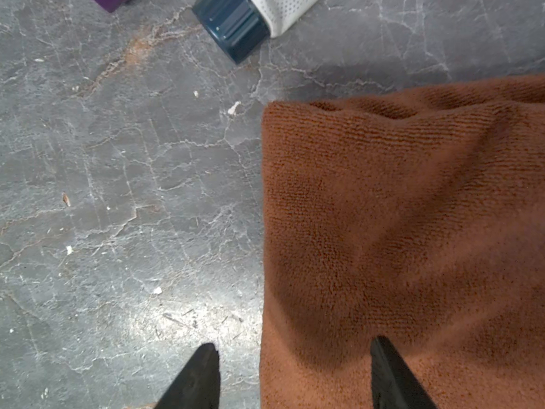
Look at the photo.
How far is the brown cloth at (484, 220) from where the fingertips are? Around 8 cm.
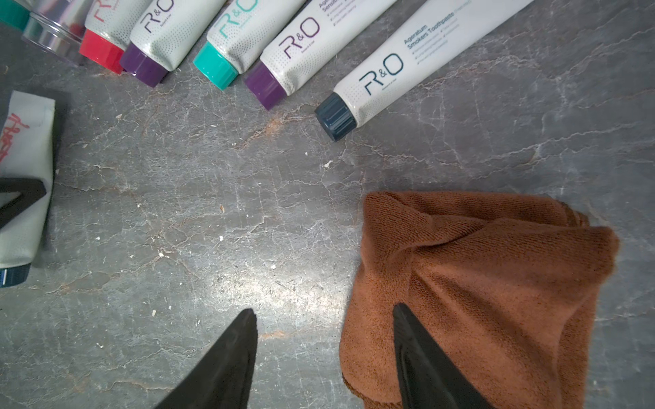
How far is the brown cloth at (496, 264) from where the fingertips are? Around 12 cm.
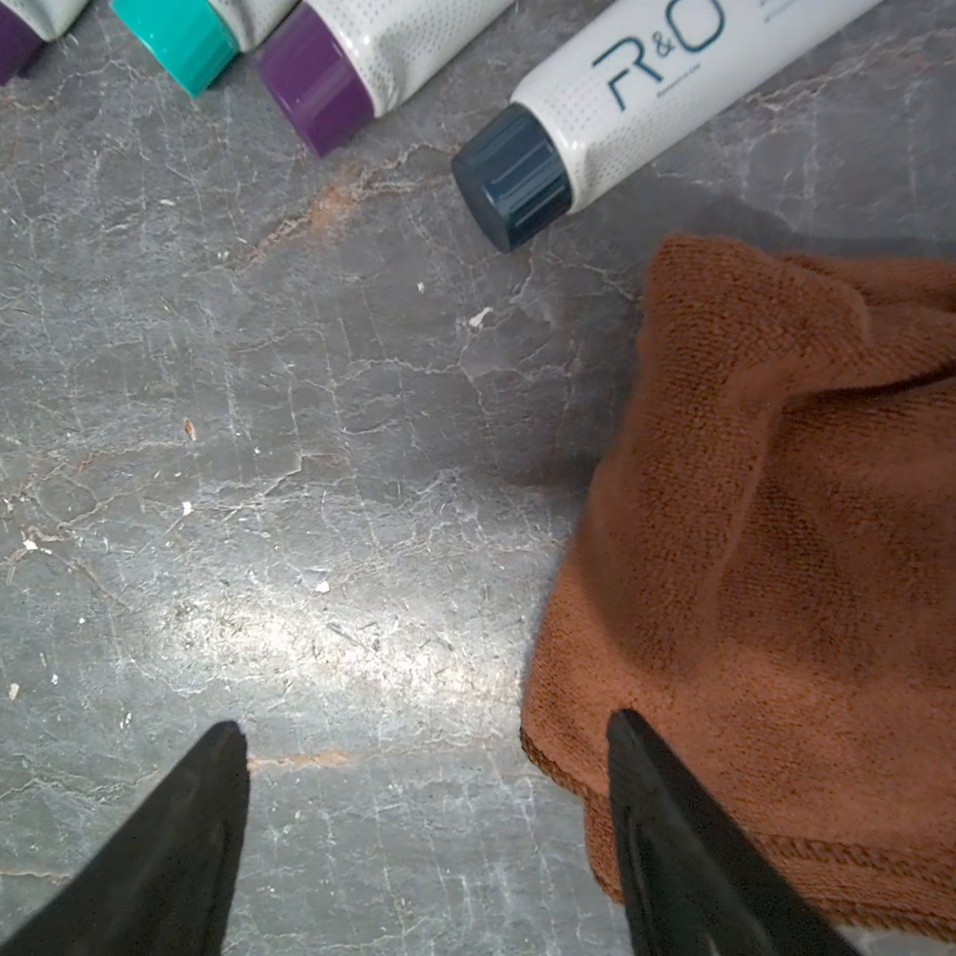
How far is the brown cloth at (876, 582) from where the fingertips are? Around 12 cm.
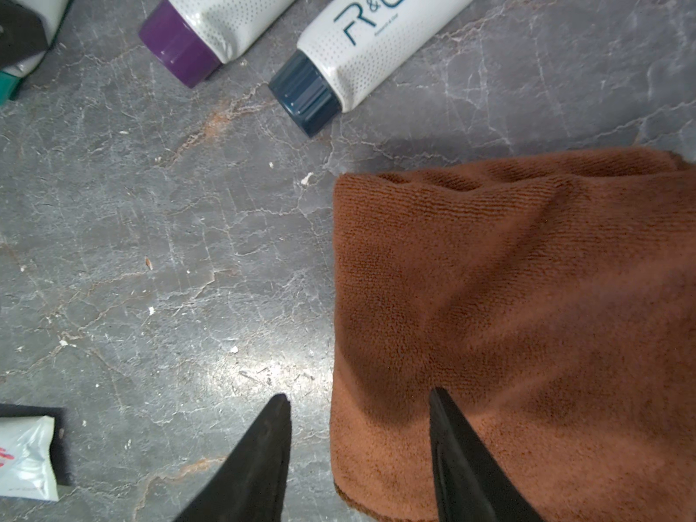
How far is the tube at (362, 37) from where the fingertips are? Around 13 cm.
